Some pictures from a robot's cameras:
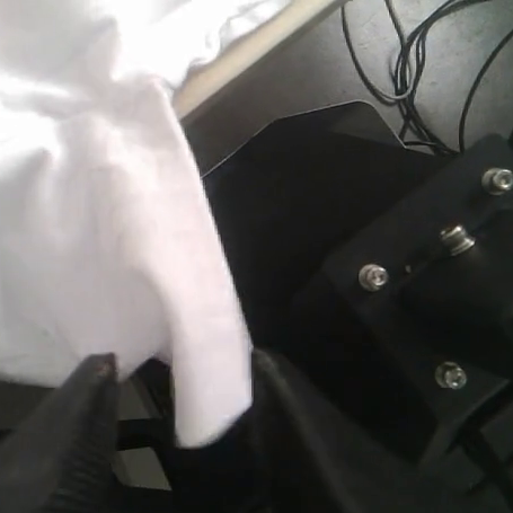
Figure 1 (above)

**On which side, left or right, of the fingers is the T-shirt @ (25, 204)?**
left

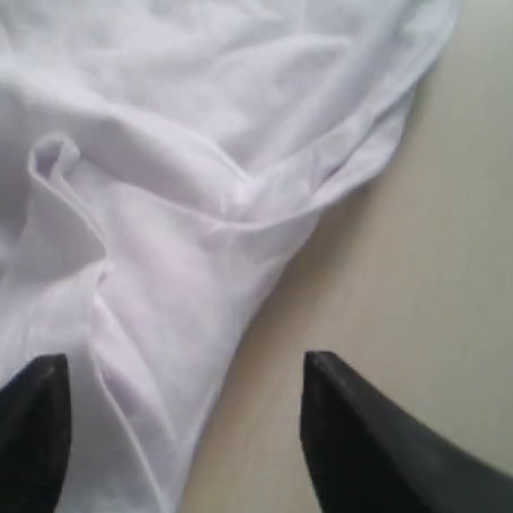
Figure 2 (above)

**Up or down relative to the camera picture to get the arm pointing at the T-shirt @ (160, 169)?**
up

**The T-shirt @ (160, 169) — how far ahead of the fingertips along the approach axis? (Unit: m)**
0.094

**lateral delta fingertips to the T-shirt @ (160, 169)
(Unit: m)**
left by 0.008

